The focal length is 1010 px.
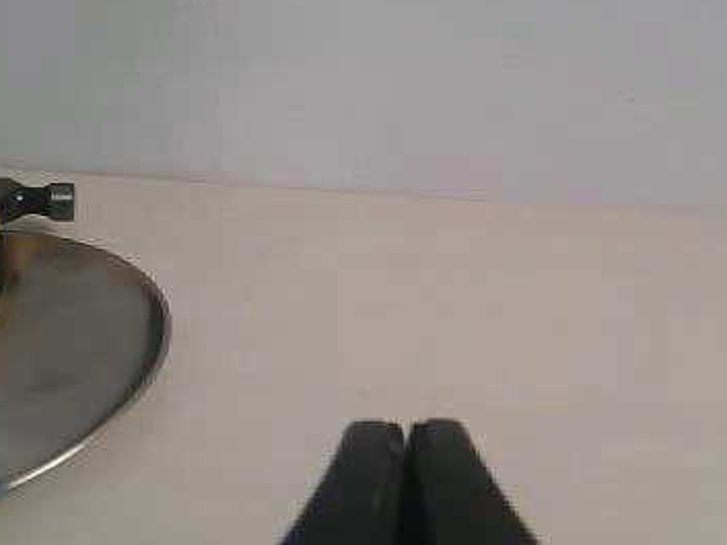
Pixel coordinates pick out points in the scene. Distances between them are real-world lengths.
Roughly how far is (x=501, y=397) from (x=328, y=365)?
8.9cm

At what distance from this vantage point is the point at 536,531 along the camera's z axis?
0.417m

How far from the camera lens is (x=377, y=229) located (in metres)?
0.648

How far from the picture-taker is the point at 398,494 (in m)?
0.098

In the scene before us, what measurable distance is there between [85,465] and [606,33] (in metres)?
0.392

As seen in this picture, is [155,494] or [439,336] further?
[439,336]

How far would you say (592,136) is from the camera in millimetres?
654

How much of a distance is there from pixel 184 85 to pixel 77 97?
7.5 cm

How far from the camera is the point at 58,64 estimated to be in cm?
67.5

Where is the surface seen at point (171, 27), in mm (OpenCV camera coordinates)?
(-123, -158, 652)

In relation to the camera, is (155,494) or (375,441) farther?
(155,494)

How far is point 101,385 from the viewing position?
0.493 meters

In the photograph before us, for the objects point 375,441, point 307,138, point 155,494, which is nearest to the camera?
point 375,441

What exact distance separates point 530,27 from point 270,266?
21.8cm

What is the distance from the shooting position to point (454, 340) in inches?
21.10

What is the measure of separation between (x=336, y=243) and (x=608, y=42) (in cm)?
21.1

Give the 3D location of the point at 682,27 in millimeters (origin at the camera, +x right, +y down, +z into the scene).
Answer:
(195, -150, 609)

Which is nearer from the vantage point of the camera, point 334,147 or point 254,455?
point 254,455

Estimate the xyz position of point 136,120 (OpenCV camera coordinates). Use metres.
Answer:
(-0.153, -0.104, 0.691)

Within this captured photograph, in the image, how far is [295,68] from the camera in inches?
25.85

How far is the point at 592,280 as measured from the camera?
1.943ft

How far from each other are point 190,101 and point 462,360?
28.0 cm

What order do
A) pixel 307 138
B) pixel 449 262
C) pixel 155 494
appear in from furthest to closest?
pixel 307 138 → pixel 449 262 → pixel 155 494
